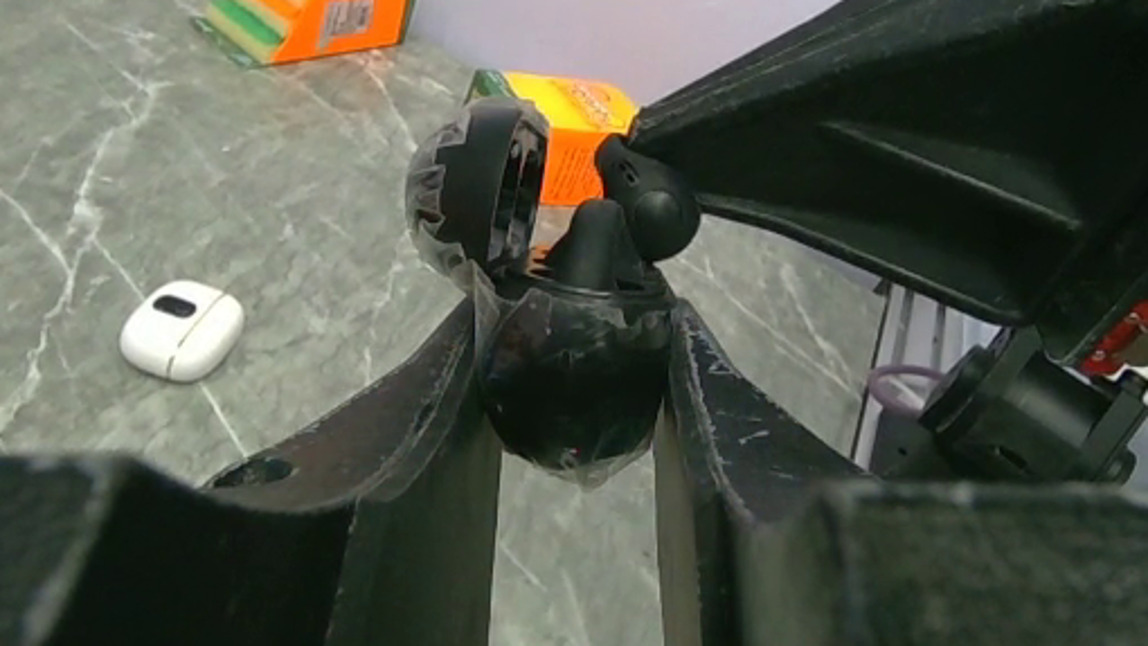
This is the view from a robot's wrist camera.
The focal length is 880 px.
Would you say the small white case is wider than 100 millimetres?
No.
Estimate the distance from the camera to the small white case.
402 millimetres.
